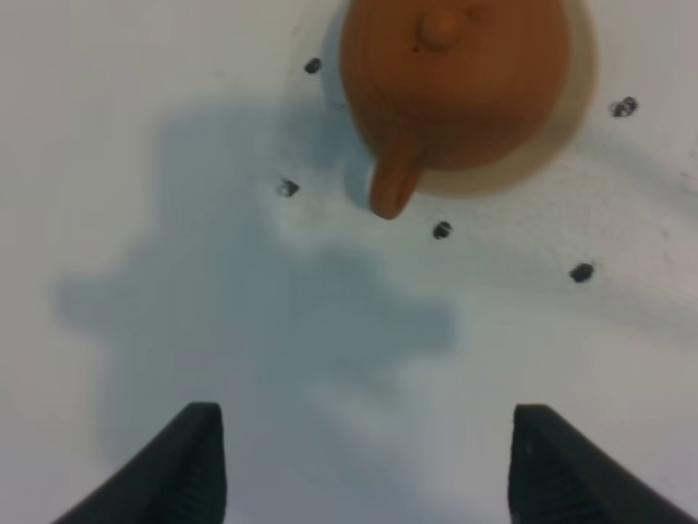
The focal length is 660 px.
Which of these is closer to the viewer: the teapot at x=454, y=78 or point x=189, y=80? teapot at x=454, y=78
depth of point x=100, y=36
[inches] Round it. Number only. 14
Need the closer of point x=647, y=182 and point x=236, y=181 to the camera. point x=647, y=182
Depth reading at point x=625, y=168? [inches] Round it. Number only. 11
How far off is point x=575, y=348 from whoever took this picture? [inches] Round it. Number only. 11
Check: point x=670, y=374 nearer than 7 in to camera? No
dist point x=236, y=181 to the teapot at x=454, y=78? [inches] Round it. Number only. 5
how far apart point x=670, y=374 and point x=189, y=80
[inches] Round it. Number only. 10
